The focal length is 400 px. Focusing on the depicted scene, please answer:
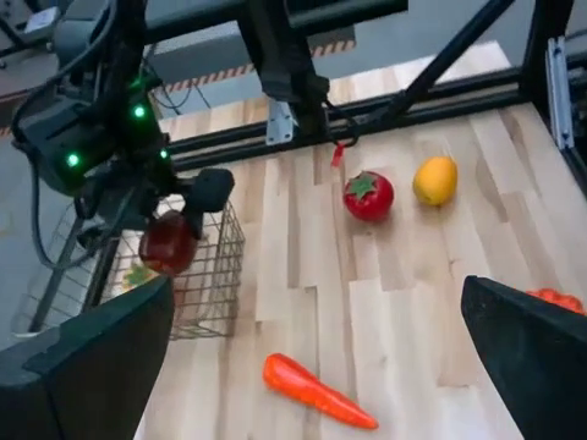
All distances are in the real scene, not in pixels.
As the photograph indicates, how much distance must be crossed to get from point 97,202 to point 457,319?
432mm

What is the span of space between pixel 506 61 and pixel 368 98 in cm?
25.1

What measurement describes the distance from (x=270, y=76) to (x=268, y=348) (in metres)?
0.415

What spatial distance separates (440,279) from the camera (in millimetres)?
510

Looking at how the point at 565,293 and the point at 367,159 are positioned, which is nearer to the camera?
the point at 565,293

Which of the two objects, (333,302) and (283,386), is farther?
(333,302)

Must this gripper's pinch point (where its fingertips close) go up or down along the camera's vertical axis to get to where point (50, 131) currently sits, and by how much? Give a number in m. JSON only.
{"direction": "up", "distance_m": 0.100}

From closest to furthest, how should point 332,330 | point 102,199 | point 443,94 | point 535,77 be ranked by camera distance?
1. point 102,199
2. point 332,330
3. point 535,77
4. point 443,94

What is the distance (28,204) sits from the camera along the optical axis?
2.331m

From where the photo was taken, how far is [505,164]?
1.923ft

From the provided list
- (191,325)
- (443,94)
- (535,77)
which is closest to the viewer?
(191,325)

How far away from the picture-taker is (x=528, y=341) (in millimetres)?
82

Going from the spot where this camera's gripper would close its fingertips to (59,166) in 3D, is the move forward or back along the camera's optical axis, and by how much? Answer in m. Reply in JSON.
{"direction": "forward", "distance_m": 0.244}

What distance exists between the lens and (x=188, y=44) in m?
2.920

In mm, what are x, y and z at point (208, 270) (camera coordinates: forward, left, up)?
(615, 133, -79)

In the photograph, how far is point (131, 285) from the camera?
1.829ft

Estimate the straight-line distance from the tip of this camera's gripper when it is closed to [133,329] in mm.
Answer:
50

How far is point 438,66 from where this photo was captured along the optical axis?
1.960 feet

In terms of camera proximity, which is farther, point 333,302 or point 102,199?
point 333,302

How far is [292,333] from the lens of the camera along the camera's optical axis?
52.0 cm

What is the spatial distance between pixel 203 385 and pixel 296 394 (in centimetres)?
13.7

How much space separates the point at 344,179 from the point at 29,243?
2120 mm

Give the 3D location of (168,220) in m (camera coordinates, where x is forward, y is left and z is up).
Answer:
(0.501, 0.160, -0.001)

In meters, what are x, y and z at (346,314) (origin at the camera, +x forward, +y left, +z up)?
(0.515, -0.069, -0.123)

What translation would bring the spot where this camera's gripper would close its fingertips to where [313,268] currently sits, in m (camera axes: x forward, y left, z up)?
(0.459, -0.021, -0.049)

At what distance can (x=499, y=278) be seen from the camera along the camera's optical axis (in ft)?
1.611

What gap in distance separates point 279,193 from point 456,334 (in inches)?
13.68
